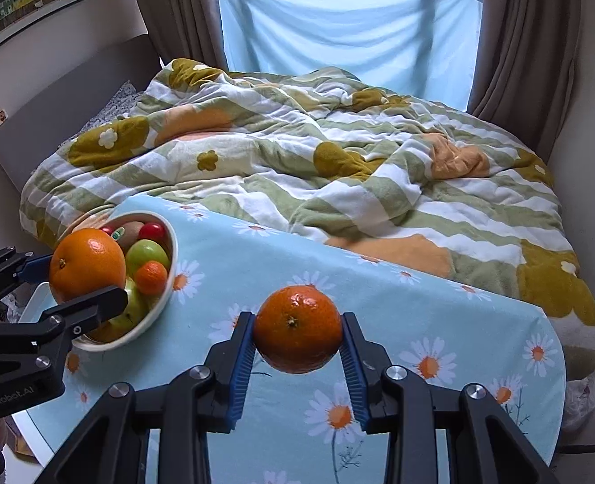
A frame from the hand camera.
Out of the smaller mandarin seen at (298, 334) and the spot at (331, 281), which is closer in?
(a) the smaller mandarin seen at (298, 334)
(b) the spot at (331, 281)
(a) the smaller mandarin seen at (298, 334)

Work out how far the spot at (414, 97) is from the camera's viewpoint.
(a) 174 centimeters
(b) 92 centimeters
(b) 92 centimeters

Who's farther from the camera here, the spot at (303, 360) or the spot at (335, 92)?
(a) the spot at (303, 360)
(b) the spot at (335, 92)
(b) the spot at (335, 92)

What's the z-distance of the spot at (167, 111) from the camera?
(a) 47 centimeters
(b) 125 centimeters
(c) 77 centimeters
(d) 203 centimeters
(c) 77 centimeters

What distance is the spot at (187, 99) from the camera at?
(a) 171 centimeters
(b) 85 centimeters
(b) 85 centimeters

